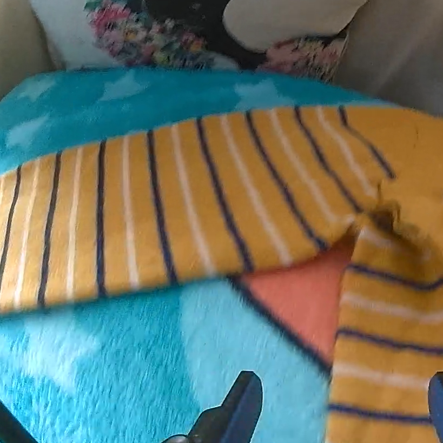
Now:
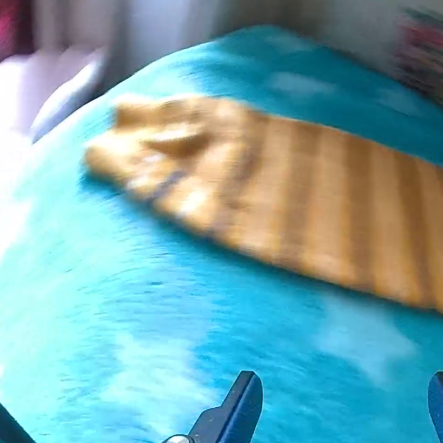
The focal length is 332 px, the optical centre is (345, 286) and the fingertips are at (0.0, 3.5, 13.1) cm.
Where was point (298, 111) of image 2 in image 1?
[24, 157]
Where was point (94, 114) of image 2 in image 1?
out of view
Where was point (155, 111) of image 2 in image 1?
out of view
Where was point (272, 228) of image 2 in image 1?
out of view
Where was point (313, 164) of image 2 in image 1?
[18, 205]
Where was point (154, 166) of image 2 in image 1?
out of view
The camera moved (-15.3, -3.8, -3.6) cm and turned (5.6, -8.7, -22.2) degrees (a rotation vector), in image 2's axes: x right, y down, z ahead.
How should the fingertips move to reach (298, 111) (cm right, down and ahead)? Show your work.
Same point in image 1: (24, 157)
Lens distortion: too large to triangulate
Depth by eye: about 24.7 cm
Right of the camera: about -3.9 cm
Down from the camera: about -14.6 cm
Offset = (right, down, depth) - fingertips = (-3.9, -14.6, 24.7) - (0.0, 3.5, 13.1) = (-3.9, -18.1, 11.6) cm
If I closed now, would that point be between the fingertips? no
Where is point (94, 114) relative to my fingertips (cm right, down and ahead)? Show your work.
Same point in image 1: out of view, so can't triangulate
Depth by eye: about 18.1 cm
Right of the camera: about -20.0 cm
Down from the camera: about -13.8 cm
Offset = (right, down, depth) - fingertips = (-20.0, -13.8, 18.1) - (0.0, 3.5, 13.1) = (-20.0, -17.3, 5.0) cm
If I closed now, would that point be between the fingertips? no
